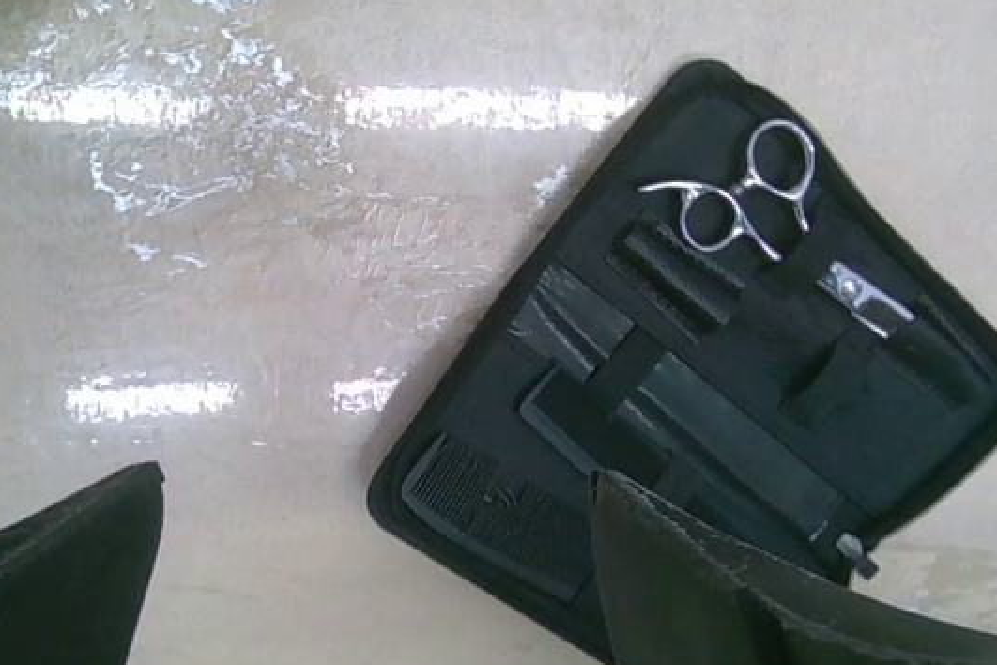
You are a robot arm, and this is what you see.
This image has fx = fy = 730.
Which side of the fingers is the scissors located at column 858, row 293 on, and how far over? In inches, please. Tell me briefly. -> Best guess: 7 inches to the right.
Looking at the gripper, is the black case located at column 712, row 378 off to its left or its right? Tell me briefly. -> From what I can see, right.
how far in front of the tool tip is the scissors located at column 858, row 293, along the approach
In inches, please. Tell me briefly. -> 5 inches forward.
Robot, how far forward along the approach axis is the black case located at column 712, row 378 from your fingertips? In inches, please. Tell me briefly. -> Approx. 4 inches.
